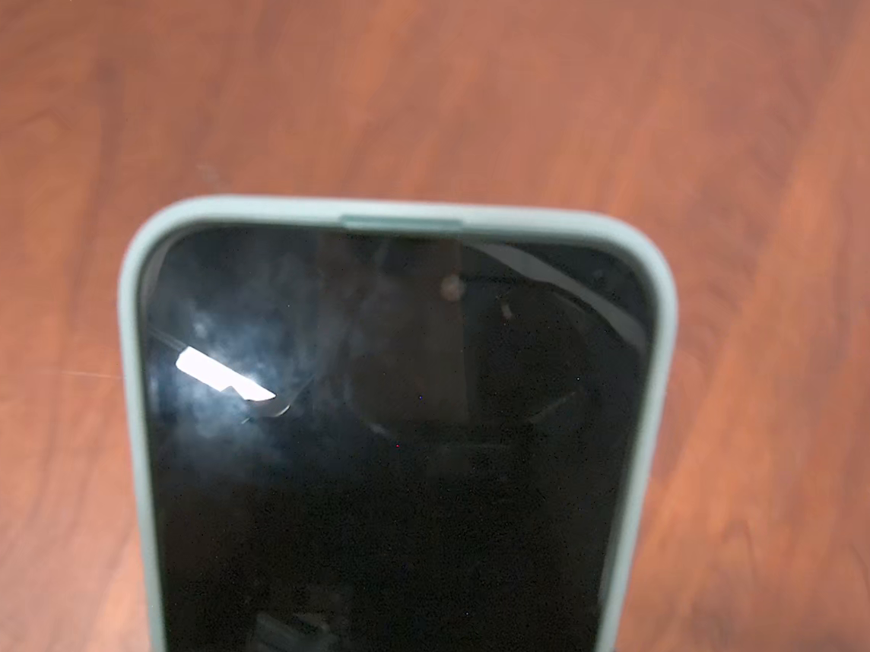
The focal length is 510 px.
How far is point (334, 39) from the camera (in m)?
0.180
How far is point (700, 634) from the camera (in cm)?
21.4
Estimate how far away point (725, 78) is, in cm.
21.0
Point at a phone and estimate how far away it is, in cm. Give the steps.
Position in the image: (322, 302)
Endpoints: (138, 509), (639, 509)
Size in pixels = 639 - 138 = 501 px
Physical size: about 7.4 cm
Distance = focal length * physical size / size in pixels = 510 * 7.4 / 501 = 7.5 cm
